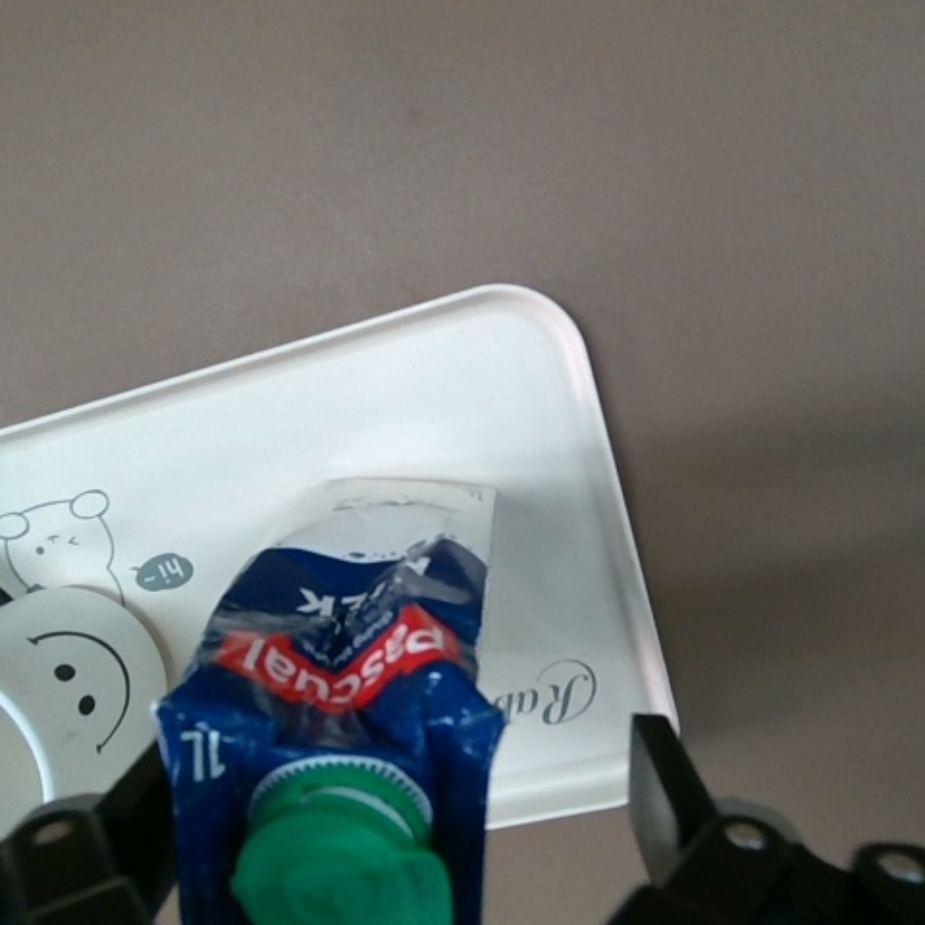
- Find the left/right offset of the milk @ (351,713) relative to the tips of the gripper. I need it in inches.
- left by 0.3 in
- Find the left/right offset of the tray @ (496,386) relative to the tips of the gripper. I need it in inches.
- right by 0.7 in
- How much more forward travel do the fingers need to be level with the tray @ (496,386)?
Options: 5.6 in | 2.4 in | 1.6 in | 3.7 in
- 5.6 in
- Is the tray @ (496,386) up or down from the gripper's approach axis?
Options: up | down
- up
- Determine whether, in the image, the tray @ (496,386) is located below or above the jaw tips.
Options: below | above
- above
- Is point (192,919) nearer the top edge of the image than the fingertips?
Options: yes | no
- no
